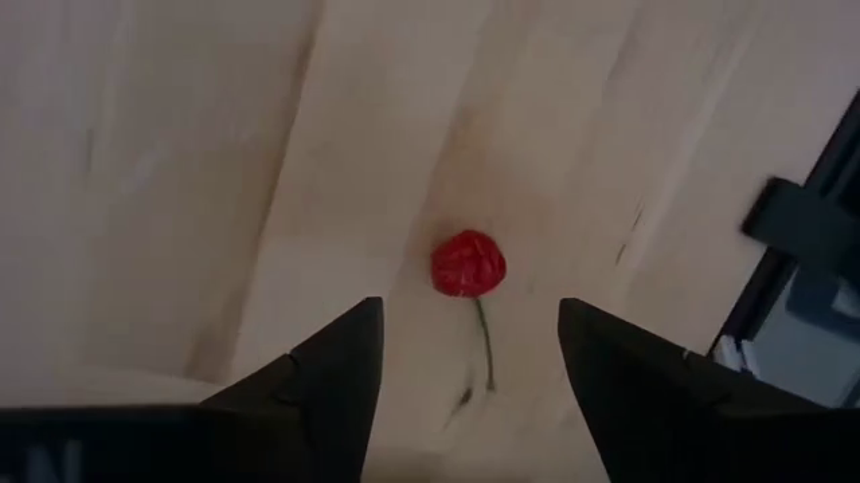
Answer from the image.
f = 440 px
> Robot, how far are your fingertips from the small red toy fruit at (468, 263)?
4.1 centimeters
